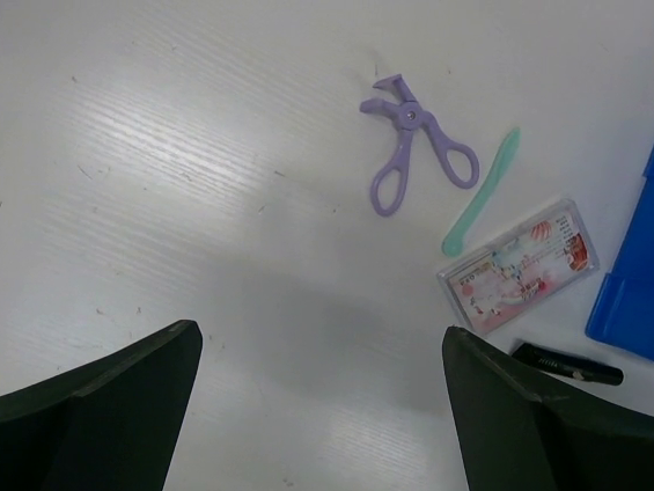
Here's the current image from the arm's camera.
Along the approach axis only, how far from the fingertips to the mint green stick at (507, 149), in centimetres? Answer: 20.7
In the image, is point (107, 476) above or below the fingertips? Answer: below
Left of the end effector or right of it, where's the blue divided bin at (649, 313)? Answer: right
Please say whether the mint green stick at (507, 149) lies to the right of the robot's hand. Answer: yes
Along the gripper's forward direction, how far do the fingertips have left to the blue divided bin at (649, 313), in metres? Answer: 0.106
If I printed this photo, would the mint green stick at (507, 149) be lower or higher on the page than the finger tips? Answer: higher
